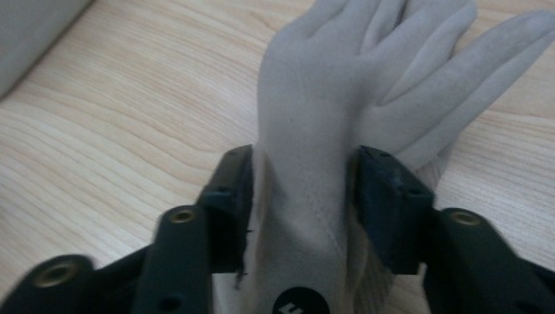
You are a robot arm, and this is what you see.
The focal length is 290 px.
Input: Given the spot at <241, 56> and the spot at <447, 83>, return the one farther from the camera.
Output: the spot at <241, 56>
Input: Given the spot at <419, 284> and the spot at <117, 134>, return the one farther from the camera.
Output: the spot at <117, 134>
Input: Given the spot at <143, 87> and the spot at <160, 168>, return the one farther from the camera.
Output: the spot at <143, 87>
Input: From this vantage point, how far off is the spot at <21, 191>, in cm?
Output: about 16.4 centimetres
